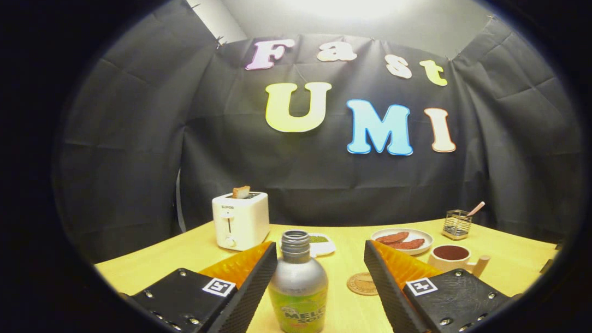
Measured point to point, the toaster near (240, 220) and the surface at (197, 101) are 83cm apart.
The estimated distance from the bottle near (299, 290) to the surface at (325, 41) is 125cm.
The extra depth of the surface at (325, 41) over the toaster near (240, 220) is 42cm.
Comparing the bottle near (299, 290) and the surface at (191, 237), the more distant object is the surface at (191, 237).
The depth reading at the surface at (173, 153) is 78cm.
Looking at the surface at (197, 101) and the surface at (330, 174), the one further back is the surface at (197, 101).
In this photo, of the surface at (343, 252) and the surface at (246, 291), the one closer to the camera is the surface at (246, 291).
